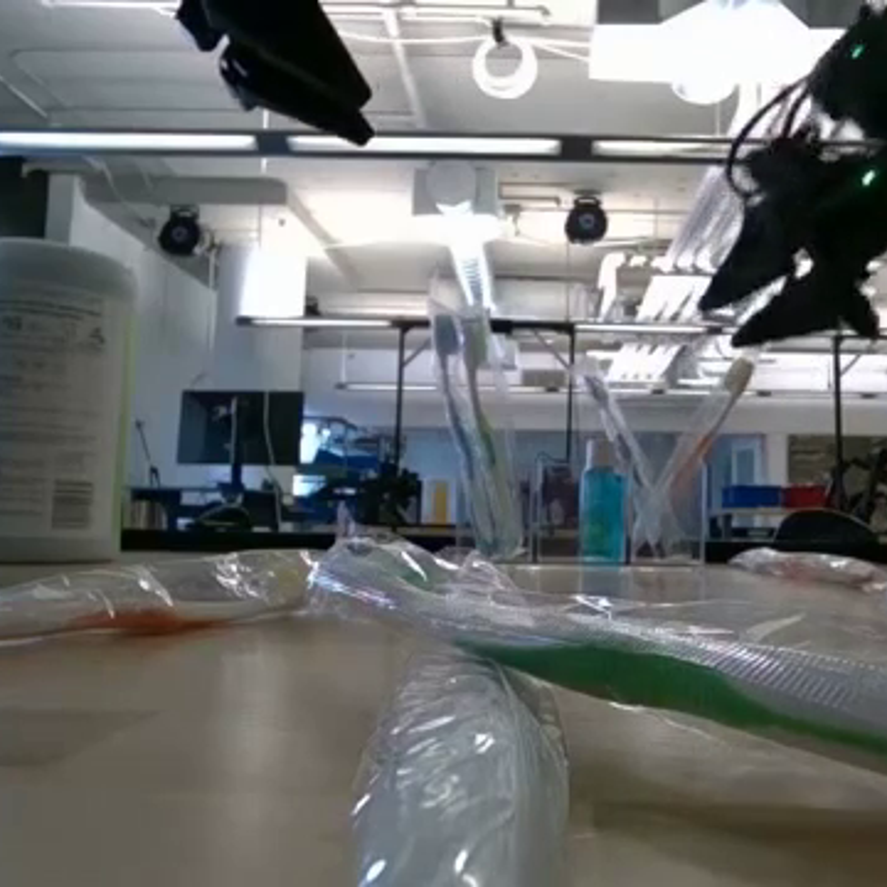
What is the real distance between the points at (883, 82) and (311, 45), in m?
0.37
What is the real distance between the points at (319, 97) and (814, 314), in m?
0.36
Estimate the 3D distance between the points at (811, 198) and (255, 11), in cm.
31.9
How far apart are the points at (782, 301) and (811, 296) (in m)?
0.02
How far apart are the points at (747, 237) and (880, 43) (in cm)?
15.4
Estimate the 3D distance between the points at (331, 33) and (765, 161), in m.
0.26
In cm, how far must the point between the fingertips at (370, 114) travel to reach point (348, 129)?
2.8
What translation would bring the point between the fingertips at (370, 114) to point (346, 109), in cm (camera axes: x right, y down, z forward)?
-1.8, -1.2, 2.2
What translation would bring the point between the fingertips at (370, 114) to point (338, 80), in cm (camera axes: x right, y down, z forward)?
-0.9, -0.3, -3.3
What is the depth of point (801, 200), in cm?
47.2
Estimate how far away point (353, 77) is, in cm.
38.7
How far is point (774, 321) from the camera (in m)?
0.59
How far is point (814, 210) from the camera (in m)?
0.48
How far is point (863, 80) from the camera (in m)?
0.53
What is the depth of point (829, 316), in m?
0.57
